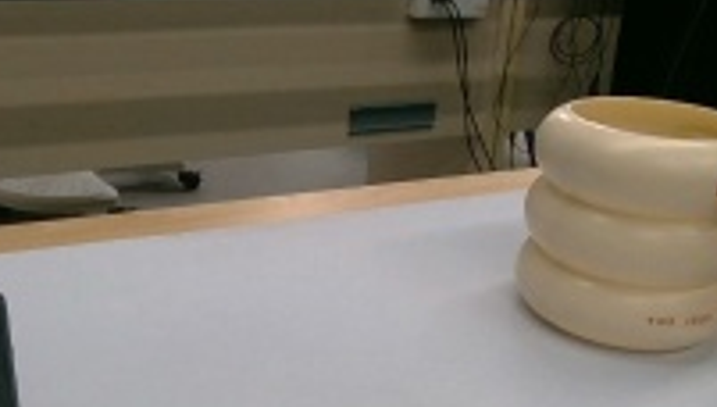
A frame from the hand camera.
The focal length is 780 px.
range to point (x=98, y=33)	1.39 metres
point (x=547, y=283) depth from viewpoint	0.39 metres
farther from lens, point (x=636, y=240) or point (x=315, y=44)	point (x=315, y=44)
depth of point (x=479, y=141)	1.82 metres
